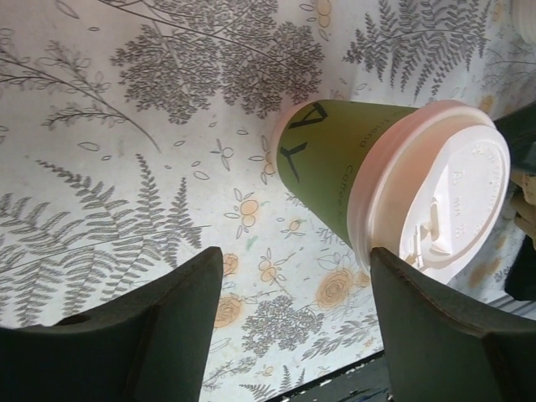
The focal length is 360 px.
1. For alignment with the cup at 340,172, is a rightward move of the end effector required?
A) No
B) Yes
B
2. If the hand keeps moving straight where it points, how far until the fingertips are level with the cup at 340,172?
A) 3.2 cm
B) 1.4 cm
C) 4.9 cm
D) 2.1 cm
A
